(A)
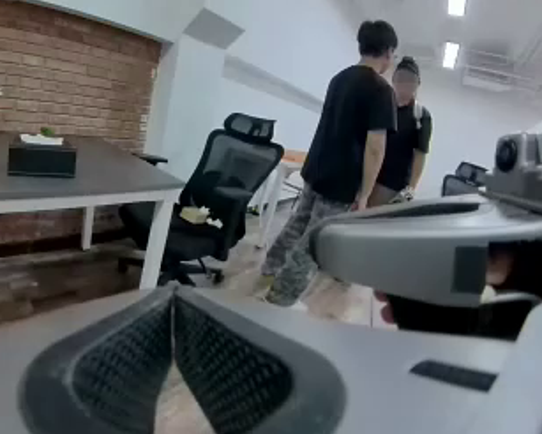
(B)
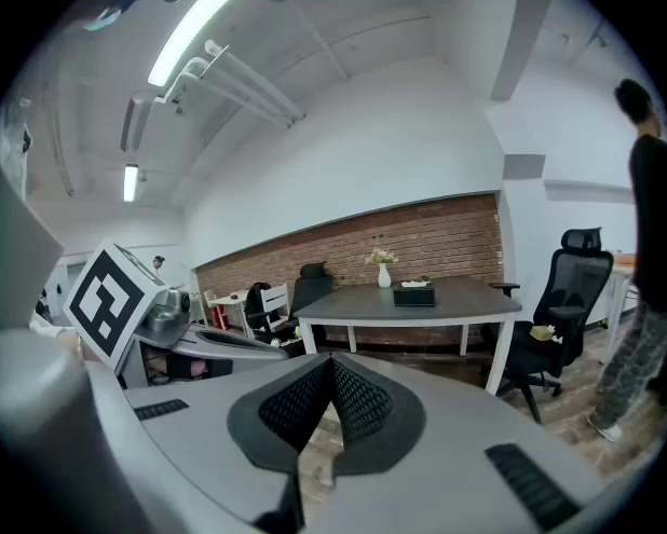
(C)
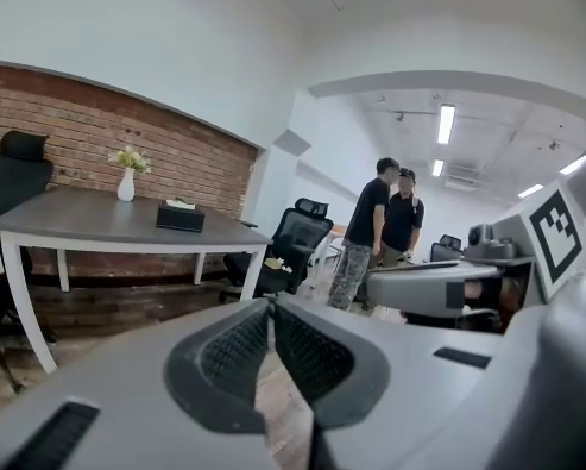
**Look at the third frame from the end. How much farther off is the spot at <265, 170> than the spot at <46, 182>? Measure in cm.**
94

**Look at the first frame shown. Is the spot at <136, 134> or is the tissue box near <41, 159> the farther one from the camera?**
spot at <136, 134>

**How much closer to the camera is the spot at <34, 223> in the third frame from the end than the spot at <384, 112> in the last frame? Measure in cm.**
169

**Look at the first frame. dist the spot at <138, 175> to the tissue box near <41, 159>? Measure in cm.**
37

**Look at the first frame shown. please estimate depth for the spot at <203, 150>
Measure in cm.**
167

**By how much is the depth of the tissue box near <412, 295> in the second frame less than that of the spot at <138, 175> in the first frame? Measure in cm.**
12

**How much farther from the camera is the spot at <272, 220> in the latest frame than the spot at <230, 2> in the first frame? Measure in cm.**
57

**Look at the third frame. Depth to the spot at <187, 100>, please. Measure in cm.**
89

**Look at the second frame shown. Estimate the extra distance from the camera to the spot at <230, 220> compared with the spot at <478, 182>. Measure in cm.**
128

